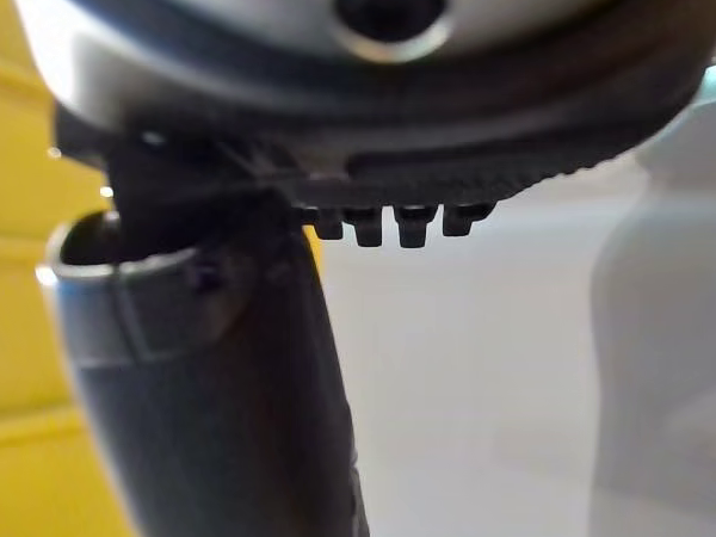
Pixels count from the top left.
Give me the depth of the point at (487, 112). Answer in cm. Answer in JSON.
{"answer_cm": 6.3}
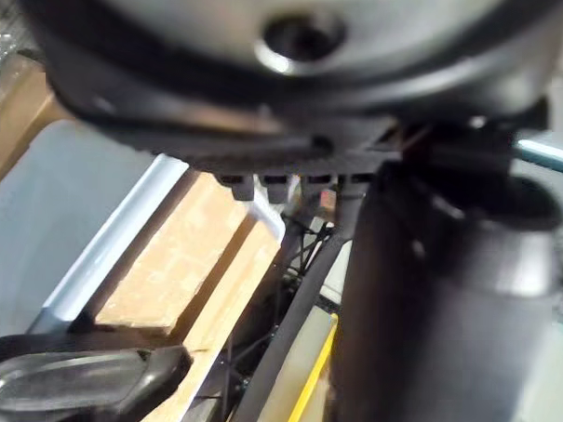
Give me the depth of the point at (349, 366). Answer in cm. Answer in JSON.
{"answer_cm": 6.1}
